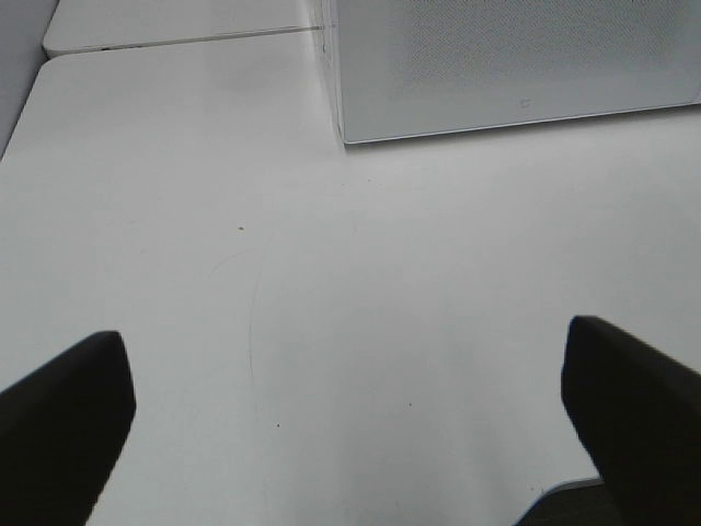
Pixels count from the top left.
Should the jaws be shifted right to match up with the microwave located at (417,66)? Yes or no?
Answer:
Yes
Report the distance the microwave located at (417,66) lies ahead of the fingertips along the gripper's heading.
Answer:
367 millimetres
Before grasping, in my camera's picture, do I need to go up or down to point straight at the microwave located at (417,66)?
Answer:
Up
